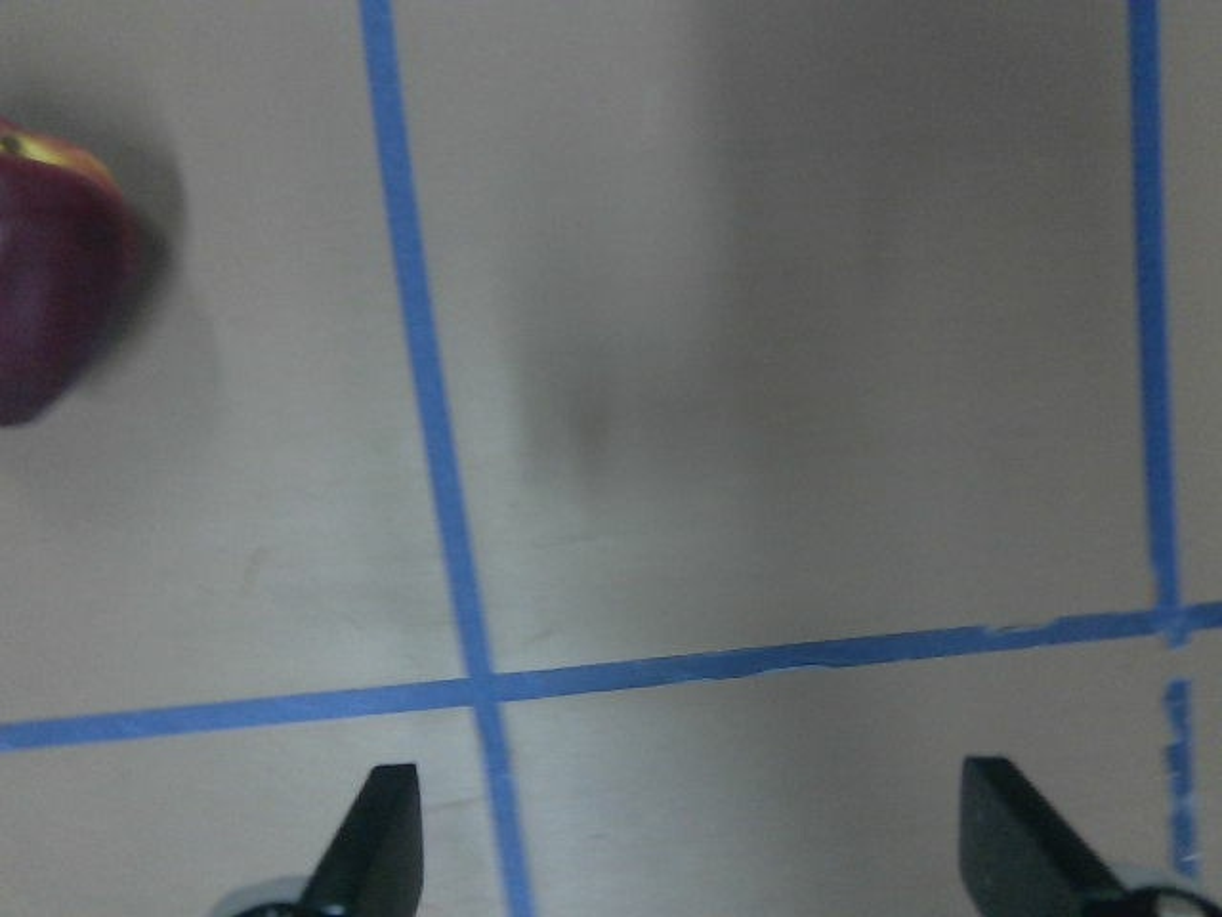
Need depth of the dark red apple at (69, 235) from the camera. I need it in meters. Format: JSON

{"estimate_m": 0.23}

